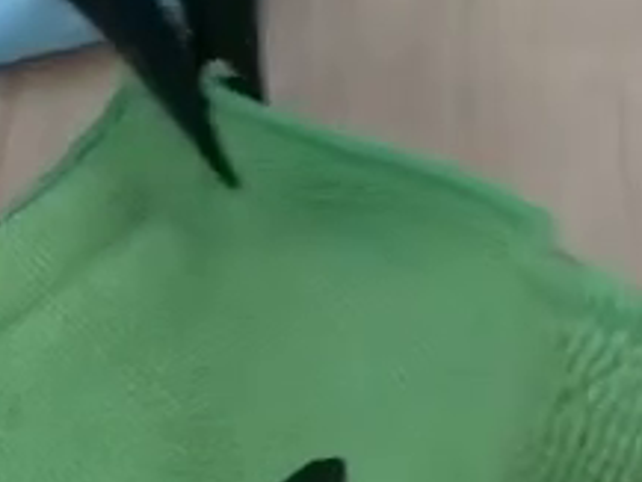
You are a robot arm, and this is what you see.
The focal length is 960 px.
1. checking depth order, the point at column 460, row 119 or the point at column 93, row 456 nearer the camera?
point at column 93, row 456
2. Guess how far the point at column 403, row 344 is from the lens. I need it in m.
0.190
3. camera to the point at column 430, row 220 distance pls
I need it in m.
0.192
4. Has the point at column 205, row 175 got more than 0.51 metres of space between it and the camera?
Nope.
